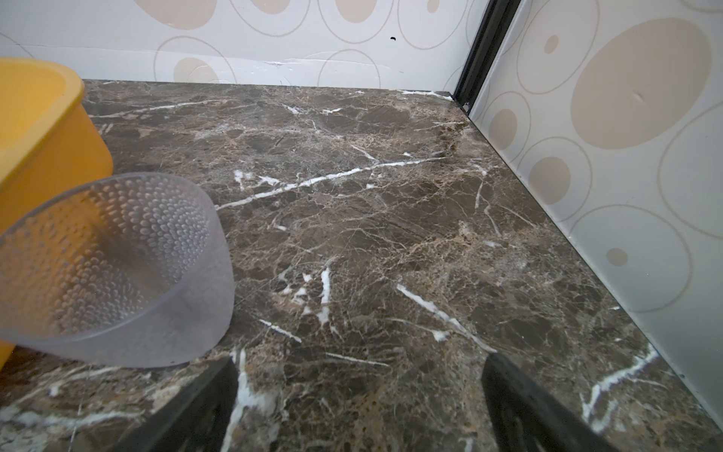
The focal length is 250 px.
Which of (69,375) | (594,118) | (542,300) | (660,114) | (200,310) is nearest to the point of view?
(200,310)

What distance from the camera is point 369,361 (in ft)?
0.51

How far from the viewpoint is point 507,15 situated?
0.36 meters

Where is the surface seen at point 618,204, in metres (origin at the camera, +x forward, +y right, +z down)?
(0.259, 0.264, -0.019)

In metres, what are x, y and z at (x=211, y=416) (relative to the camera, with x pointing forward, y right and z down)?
(0.080, -0.047, 0.057)

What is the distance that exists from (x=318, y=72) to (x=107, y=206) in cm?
35.6

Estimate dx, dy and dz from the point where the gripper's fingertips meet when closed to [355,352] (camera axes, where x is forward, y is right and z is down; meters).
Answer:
(0.064, -0.003, 0.025)

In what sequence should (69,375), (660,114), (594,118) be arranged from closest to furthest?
(69,375) → (660,114) → (594,118)

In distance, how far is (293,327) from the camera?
0.16 m

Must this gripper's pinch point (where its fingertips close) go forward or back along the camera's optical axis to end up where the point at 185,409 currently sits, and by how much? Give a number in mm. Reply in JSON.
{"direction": "back", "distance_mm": 26}

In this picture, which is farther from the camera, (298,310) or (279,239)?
(279,239)

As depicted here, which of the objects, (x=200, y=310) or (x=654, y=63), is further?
(x=654, y=63)

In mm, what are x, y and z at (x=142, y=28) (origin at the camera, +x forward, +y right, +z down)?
(318, -277, -231)

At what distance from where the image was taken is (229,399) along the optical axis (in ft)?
0.29

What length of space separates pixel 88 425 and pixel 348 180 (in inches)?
8.68

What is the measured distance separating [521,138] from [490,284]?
263 millimetres

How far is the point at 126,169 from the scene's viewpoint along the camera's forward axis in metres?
0.22

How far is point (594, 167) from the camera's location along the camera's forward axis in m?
0.28

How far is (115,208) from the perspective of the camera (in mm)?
116

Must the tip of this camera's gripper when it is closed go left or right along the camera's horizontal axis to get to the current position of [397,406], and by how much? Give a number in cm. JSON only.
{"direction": "right", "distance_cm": 2.1}

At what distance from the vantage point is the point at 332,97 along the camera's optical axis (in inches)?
13.85

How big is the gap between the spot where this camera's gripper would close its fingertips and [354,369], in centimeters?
6.7

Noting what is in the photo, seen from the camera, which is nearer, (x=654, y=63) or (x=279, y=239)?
(x=279, y=239)

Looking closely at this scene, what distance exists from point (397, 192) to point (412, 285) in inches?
3.72

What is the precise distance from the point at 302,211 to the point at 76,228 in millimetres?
134

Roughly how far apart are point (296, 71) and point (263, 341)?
0.37 meters

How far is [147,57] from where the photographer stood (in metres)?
0.34
